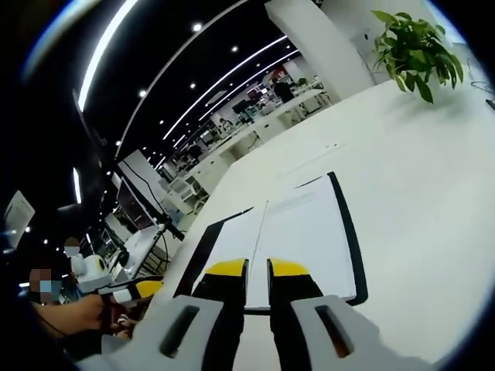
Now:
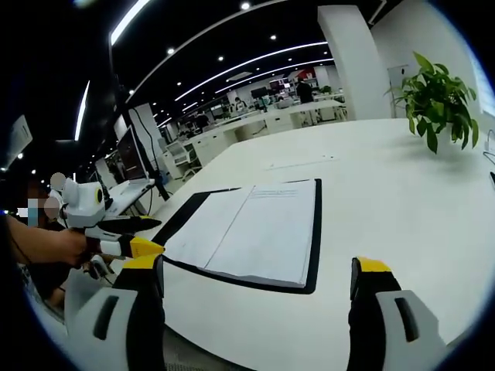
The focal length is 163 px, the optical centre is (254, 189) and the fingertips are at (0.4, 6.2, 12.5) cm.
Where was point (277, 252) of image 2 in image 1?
[315, 267]
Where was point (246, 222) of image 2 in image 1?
[271, 243]
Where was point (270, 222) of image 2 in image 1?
[296, 235]
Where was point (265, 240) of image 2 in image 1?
[298, 258]
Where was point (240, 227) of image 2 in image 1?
[266, 251]
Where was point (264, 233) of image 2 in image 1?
[295, 250]
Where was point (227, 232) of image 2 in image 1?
[254, 259]
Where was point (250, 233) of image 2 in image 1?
[279, 255]
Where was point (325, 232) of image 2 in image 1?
[358, 228]
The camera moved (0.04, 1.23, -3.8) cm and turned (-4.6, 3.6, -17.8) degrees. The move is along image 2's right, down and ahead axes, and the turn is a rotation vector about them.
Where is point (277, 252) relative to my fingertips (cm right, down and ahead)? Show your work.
In image 1: (315, 267)
Lens distortion: too large to triangulate
Depth by eye ≈ 26.3 cm
Right of the camera ≈ 4.0 cm
Down from the camera ≈ 10.8 cm
Offset = (right, down, depth) - fingertips = (4.0, 10.8, 26.3) - (0.4, 6.2, 12.5) = (3.6, 4.6, 13.8) cm
Between the fingers? no
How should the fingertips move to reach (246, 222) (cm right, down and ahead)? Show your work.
In image 1: (271, 243)
Lens distortion: small
Without the rotation = (271, 243) rotated by (4.6, -3.6, 17.8) degrees = (246, 230)
Parallax in y = 230 - 222 = 8 px, too small to triangulate
Depth by eye ≈ 36.4 cm
Right of the camera = (x - centre x) × depth / focal length = (246 - 254) × 36.4 / 163 = -1.8 cm
Down from the camera = (y - centre y) × depth / focal length = (222 - 189) × 36.4 / 163 = 7.4 cm
Offset = (right, down, depth) - fingertips = (-1.8, 7.4, 36.4) - (0.4, 6.2, 12.5) = (-2.2, 1.2, 23.9) cm
Between the fingers? no
